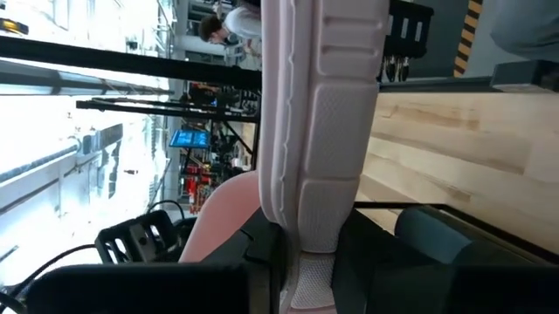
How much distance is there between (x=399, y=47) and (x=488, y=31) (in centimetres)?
31.8

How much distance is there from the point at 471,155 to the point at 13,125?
410.5 cm

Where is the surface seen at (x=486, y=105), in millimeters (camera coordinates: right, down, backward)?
(277, -74, -379)

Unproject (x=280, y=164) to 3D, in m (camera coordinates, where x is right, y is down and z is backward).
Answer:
(0.000, 0.001, -0.075)

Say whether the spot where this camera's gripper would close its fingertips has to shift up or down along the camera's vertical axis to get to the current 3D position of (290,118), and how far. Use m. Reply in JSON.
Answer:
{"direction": "up", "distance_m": 0.029}

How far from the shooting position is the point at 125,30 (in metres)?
4.227

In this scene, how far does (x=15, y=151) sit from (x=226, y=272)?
4204 millimetres

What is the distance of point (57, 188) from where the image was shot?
11.940 ft

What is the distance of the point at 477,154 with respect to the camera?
38.7cm

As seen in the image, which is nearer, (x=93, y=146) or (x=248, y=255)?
(x=248, y=255)

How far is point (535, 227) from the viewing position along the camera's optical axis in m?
0.314

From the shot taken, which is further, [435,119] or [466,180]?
[435,119]

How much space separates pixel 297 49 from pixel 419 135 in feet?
1.615

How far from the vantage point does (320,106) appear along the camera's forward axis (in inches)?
2.73

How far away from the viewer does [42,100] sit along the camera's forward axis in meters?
3.287

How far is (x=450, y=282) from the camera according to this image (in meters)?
0.036

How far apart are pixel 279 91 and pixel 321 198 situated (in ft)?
0.102

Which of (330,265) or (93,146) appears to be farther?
(93,146)

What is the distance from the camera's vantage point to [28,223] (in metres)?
3.287

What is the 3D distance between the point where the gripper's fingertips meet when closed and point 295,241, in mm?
28

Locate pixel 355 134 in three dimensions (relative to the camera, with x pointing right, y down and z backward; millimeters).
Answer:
(19, -6, -72)

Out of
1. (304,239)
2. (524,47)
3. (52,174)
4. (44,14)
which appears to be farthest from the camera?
(52,174)

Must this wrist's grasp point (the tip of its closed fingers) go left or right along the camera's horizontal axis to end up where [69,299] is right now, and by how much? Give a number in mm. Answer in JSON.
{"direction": "left", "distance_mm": 36}

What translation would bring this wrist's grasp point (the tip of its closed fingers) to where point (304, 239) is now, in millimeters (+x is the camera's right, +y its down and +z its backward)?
(-3, 4, 27)

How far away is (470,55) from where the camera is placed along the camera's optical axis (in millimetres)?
432

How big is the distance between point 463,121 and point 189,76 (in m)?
0.515

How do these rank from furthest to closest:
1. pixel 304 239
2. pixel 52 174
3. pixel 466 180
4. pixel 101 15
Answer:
1. pixel 101 15
2. pixel 52 174
3. pixel 466 180
4. pixel 304 239
